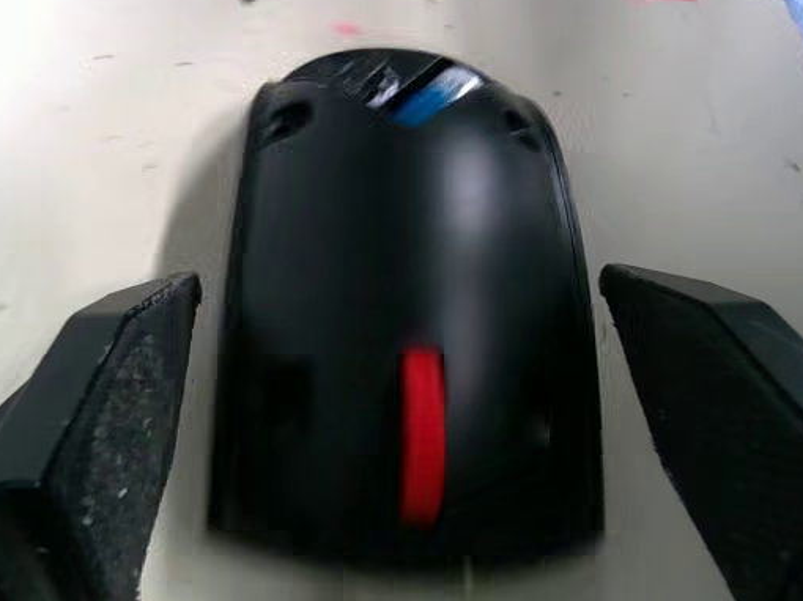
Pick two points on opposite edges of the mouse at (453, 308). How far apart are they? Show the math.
Real size ≈ 6.1 cm
Opposite edges: (224, 308), (591, 308)
Size in the image = 591 - 224 = 367 px
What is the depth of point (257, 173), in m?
0.114
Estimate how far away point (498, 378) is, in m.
0.088
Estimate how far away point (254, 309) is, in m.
0.096
